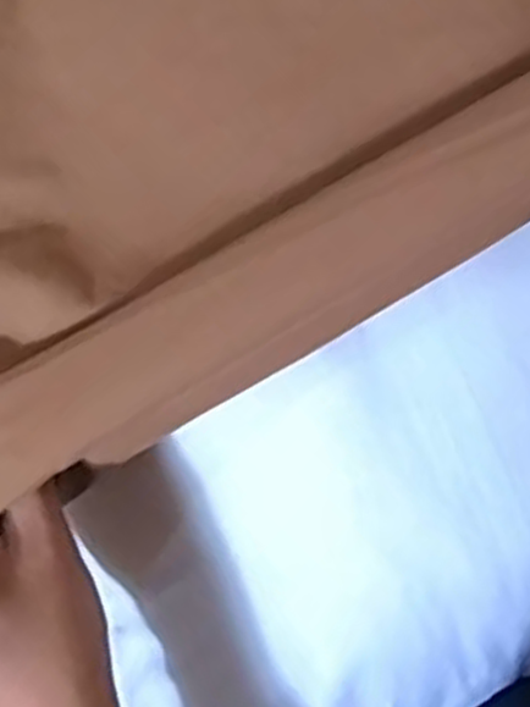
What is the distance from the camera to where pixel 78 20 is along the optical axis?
0.410 meters

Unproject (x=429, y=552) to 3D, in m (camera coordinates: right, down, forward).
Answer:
(0.069, 0.080, 0.376)

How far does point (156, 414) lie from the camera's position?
13.80 inches

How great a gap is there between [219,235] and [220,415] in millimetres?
75

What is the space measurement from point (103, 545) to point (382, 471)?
12.8 cm

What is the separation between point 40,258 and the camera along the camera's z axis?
0.374 m

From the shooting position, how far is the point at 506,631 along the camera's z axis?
0.390m

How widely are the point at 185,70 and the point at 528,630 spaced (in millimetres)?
293

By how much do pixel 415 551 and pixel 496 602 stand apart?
0.140 ft

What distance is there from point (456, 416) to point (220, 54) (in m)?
0.197

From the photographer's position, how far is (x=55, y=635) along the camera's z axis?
0.317 metres

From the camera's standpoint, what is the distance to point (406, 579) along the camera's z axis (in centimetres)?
37.8

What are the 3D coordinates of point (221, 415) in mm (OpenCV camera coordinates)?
(-17, 24, 377)

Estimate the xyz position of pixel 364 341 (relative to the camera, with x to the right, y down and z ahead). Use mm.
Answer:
(42, -6, 366)

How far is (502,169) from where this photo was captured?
1.130ft

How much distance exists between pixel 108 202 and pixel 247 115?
0.237ft

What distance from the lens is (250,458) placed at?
0.377m

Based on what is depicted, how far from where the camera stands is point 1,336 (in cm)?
36.0
